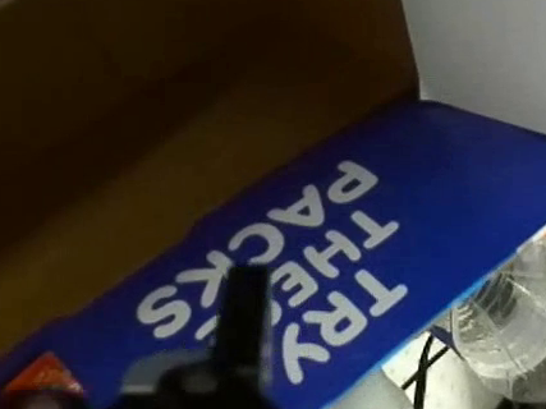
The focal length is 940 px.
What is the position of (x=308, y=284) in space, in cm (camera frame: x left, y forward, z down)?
(-1.0, 25.9, 2.2)

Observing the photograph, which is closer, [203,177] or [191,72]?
[203,177]

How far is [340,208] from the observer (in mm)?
276

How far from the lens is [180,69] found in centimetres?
41.3

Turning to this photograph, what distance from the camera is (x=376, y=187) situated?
275 mm

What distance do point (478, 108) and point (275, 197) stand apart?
69mm

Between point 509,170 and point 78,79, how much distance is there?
0.209m

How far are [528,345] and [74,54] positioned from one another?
222mm

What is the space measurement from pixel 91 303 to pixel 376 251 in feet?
0.297

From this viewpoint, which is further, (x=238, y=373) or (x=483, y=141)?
(x=483, y=141)

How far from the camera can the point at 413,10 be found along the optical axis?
0.270 m

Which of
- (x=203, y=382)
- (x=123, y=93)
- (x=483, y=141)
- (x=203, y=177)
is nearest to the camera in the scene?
(x=203, y=382)

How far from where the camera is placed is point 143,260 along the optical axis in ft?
1.006

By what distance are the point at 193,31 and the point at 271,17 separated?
0.115ft

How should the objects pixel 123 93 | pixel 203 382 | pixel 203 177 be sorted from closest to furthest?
pixel 203 382 → pixel 203 177 → pixel 123 93

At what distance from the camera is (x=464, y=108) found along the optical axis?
0.274 metres

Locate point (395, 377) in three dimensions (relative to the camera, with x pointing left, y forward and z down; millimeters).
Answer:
(-62, 474, 87)

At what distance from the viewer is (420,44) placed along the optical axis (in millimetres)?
275

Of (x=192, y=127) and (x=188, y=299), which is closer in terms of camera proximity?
(x=188, y=299)

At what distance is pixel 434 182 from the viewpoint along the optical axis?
26.4 cm

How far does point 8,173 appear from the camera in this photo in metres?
0.397

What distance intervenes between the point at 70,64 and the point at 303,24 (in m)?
0.099

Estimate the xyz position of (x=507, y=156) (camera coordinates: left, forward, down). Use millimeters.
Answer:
(-65, 256, -13)
